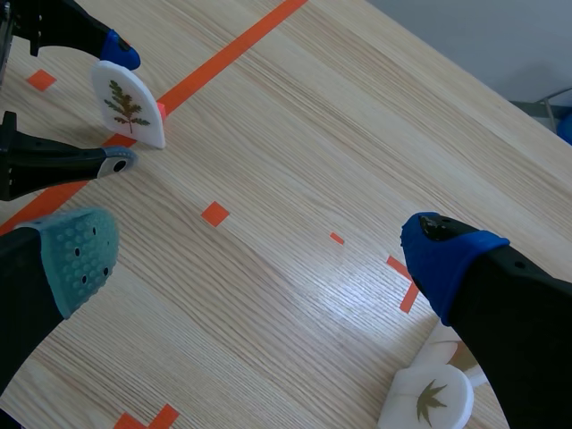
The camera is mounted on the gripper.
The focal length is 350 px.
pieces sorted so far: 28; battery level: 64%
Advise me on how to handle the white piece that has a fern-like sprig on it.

Grip it gently by its edges so that the plant decoration isn't scraped.

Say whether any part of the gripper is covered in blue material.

Yes, some fingertips are blue.

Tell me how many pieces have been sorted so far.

So far, 28 pieces have been sorted.

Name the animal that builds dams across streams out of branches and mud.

The beaver builds dams out of branches and mud.

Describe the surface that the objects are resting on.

They're on a light wood-grain surface marked with pieces of orange-red tape.

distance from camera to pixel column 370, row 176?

389 millimetres.

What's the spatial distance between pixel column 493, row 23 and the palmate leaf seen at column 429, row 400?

1282 millimetres.

